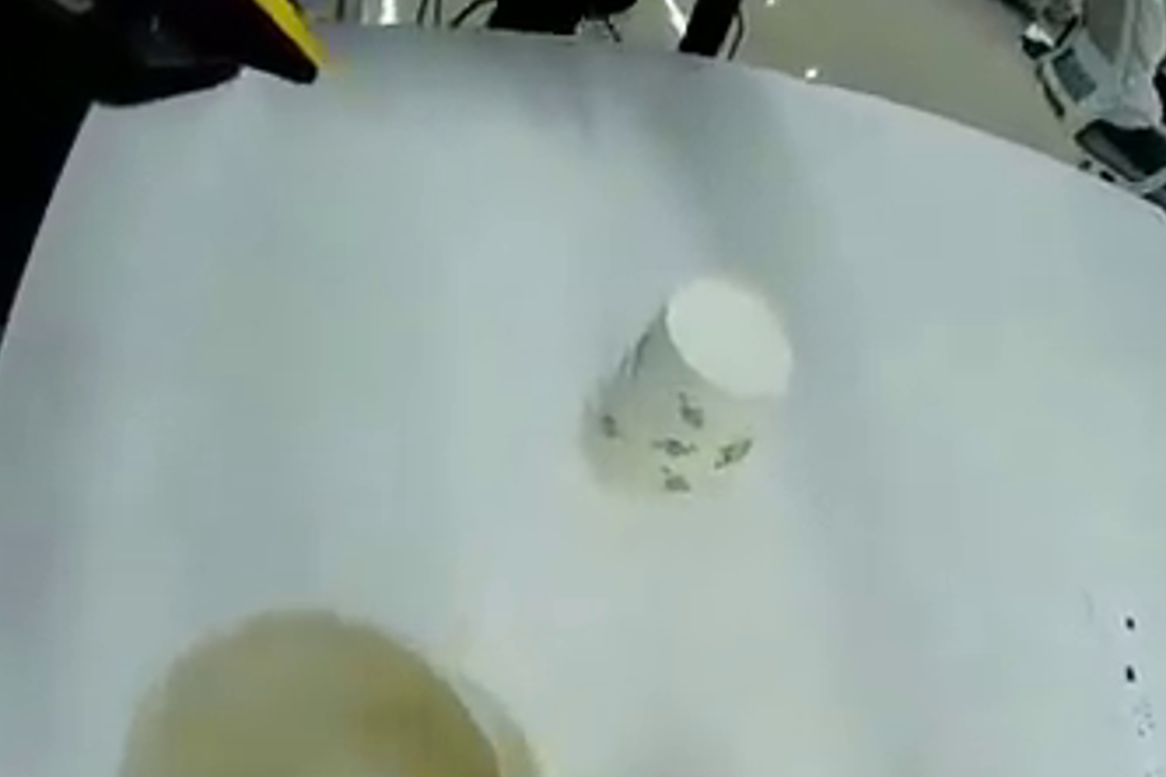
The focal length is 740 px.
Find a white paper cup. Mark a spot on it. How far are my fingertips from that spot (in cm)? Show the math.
Where the fingertips would meet: pixel (561, 732), depth: about 12.8 cm
White paper cup: pixel (681, 418), depth: about 25.6 cm
Ahead = object depth - fingertip depth = 25.6 - 12.8 = 12.8 cm
Right of the fingertips: about 5.3 cm
Down from the fingertips: about -6.0 cm
Total distance = sqrt(ahead^2 + right^2 + down^2) = sqrt(12.8^2 + 5.3^2 + (-6.0)^2) = 15.1 cm
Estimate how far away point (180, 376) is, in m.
0.299
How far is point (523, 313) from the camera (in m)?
0.347
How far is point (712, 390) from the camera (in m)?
0.242
